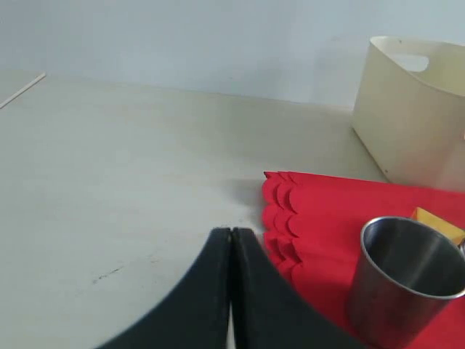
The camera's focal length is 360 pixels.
Is the red cloth at (315, 214) less than 7 inches from where the fingers end? Write 1 for yes and 0 for no. 0
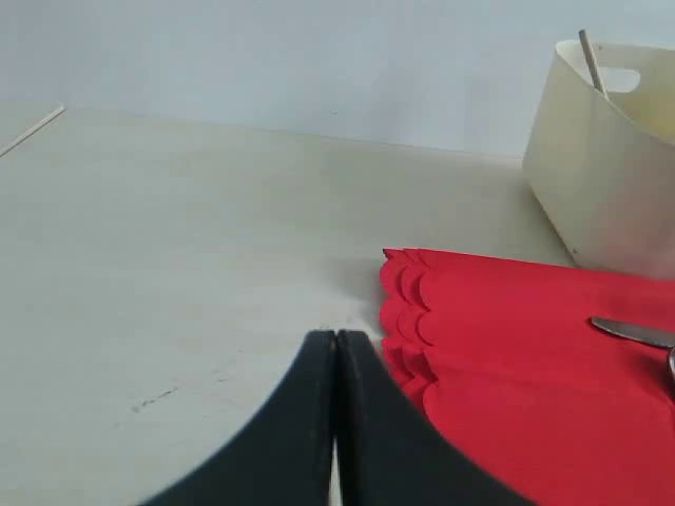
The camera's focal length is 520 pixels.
Is the red cloth at (559, 405) less than 7 inches from where the fingers end? Write 1 for yes and 0 for no. 0
